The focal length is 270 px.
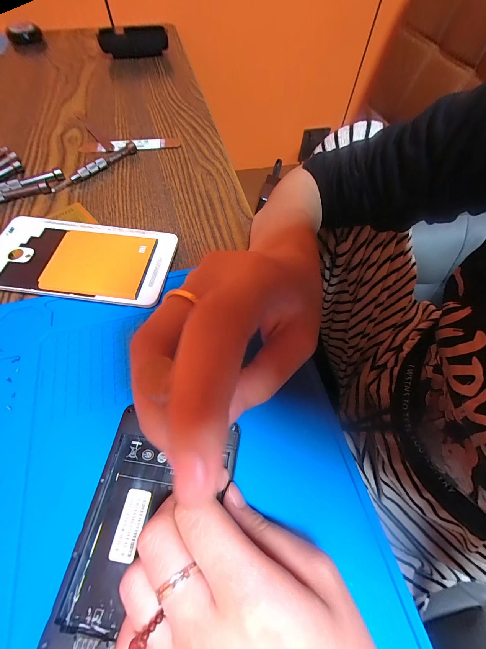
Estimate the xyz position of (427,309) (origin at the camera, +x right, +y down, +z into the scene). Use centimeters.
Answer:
(28.5, -2.3, 41.1)

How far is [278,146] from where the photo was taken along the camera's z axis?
0.820 m

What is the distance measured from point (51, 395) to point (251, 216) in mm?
224

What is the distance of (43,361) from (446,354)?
0.958 ft

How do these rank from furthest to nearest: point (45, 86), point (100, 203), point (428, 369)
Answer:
point (45, 86) > point (428, 369) > point (100, 203)

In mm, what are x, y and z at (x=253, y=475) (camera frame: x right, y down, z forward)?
(6, 89, 157)

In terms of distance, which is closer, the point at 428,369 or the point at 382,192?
the point at 382,192

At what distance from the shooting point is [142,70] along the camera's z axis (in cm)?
43.2

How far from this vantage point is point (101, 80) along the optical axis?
1.370 feet

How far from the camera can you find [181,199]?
0.277 metres

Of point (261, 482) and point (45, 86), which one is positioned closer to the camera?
point (261, 482)

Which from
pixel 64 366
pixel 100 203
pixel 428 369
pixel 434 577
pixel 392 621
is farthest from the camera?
pixel 434 577

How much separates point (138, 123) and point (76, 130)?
0.078m

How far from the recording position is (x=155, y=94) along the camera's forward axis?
39.4 centimetres

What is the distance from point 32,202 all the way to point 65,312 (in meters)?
0.153

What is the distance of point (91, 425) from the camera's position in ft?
0.559

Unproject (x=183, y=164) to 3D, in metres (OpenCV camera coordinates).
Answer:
(-0.069, -0.185, 0.307)

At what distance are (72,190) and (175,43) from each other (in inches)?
16.25

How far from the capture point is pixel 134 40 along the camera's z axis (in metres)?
0.456

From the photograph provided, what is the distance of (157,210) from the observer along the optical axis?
0.885ft

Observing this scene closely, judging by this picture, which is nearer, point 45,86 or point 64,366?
point 64,366

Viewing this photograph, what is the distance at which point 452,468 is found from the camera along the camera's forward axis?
22.9cm

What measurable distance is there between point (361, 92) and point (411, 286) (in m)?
0.679
